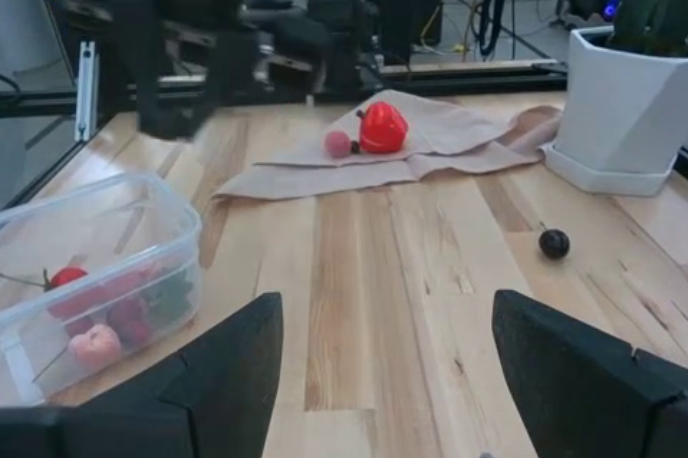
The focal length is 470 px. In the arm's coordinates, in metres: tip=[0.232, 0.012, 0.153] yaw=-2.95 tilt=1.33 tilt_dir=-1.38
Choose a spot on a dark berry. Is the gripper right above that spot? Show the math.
Dark berry: at (552, 240)
Going straight down, the gripper lands: below the image
Error right in the image ≈ 0.167 m
Error up in the image ≈ 0.243 m
Image right, in the arm's axes = (cos(yaw), sin(yaw)) = (cos(-2.95), sin(-2.95)) = (-0.982, -0.190)
Image up, in the arm's axes = (-sin(yaw), cos(yaw)) = (0.190, -0.982)
Move = error right · image right + error up · image up = 0.167 · (-0.982, -0.190) + 0.243 · (0.190, -0.982) = (-0.118, -0.270) m
Goal = tip + move = (0.232, 0.012) + (-0.118, -0.270) = (0.114, -0.258) m
Length of the move = √((-0.118)² + (-0.270)²) = 0.295 m
Lined up (within 0.02 m)? 0.295 ≥ 0.02, so no
